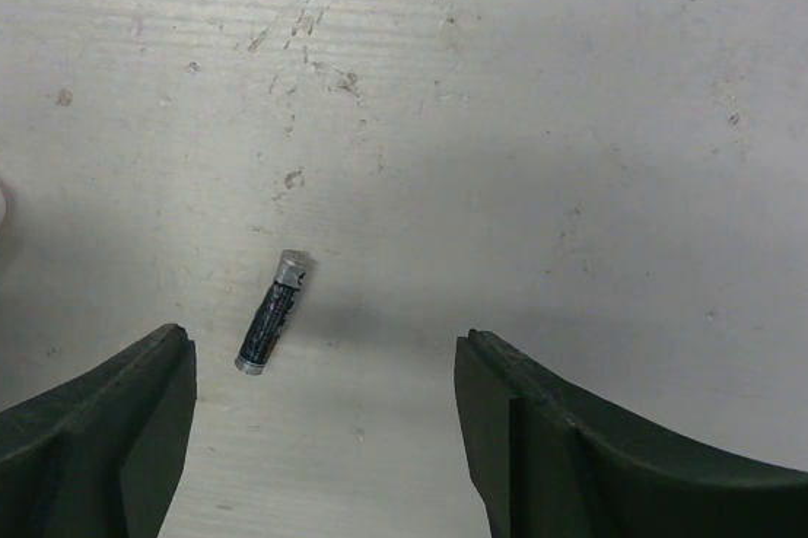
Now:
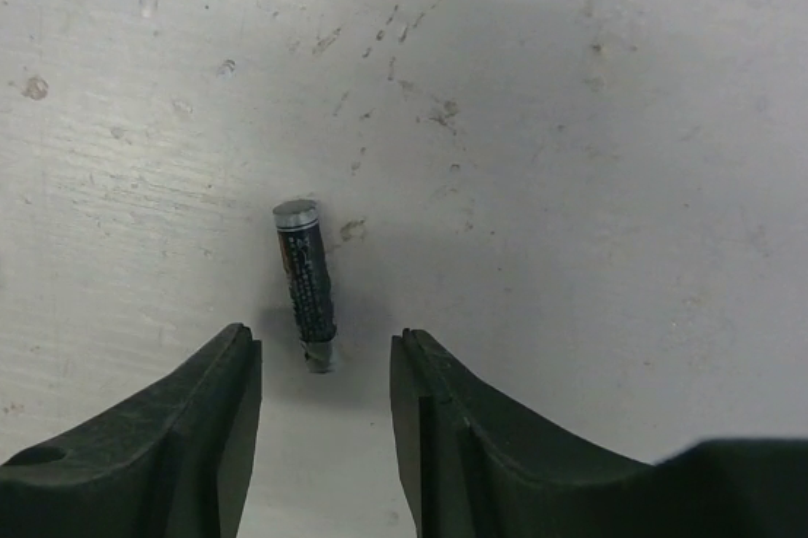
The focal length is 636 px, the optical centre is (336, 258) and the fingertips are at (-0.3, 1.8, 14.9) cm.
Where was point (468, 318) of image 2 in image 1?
[393, 243]
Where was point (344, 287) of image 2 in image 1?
[294, 226]
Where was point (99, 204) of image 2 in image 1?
[111, 178]
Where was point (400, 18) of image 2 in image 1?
[306, 17]
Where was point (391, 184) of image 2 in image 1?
[317, 140]
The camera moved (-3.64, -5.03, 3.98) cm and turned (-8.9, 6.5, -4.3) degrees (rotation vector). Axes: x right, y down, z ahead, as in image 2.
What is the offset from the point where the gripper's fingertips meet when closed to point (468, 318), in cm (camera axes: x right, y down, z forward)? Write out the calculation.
Match in image 1: (393, 243)
Lens distortion: small
Without the rotation = (393, 243) rotated by (8.9, -6.5, 4.3) degrees = (326, 145)
Parallax in y = 145 - 318 = -173 px
Pixels from centre = 145 - 258 = -113 px
Depth = (focal length · move down - pixels from centre · move ahead) / parallax = (636 · (-5.03) - (-113) · 3.98) / (-173) = (-3199.08 - (-449.74)) / (-173) = -2749.34 / (-173) = 15.9 cm
Right of the camera = (x - centre x) · depth / focal length = (468 - 336) · 15.9 / 636 = 3.3 cm
Down from the camera = (y - centre y) · depth / focal length = (318 - 258) · 15.9 / 636 = 1.5 cm
Offset = (right, down, depth) - fingertips = (3.3, 1.5, 15.9) - (-0.3, 1.8, 14.9) = (3.6, -0.3, 1.0) cm
If I closed now, would that point be between the fingertips? maybe
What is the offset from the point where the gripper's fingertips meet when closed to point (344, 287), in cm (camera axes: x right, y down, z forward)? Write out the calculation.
Match in image 1: (294, 226)
Lens distortion: small
Without the rotation = (294, 226) rotated by (8.9, -6.5, 4.3) degrees = (225, 118)
Parallax in y = 118 - 287 = -169 px
Pixels from centre = 118 - 258 = -140 px
Depth = (focal length · move down - pixels from centre · move ahead) / parallax = (636 · (-5.03) - (-140) · 3.98) / (-169) = (-3199.08 - (-557.2)) / (-169) = -2641.88 / (-169) = 15.6 cm
Right of the camera = (x - centre x) · depth / focal length = (344 - 336) · 15.6 / 636 = 0.2 cm
Down from the camera = (y - centre y) · depth / focal length = (287 - 258) · 15.6 / 636 = 0.7 cm
Offset = (right, down, depth) - fingertips = (0.2, 0.7, 15.6) - (-0.3, 1.8, 14.9) = (0.5, -1.1, 0.7) cm
If I closed now, would that point be between the fingertips? maybe
